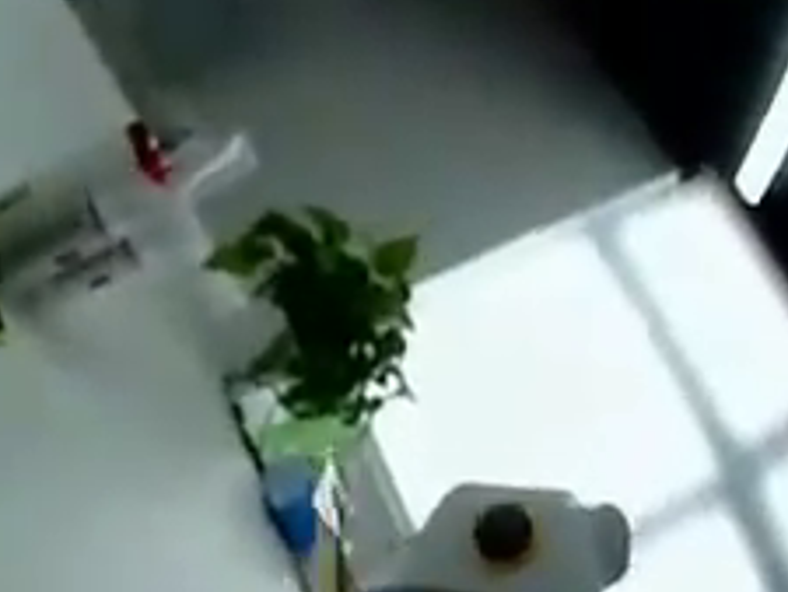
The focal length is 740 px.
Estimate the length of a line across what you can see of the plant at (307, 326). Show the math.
True span ≈ 37.6 cm
Opposite edges: (303, 419), (314, 209)
Apparent span = √((314 - 303)² + (419 - 209)²) = 210 px
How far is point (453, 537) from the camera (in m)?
0.260
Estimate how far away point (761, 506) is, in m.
2.342
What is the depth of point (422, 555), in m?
0.260
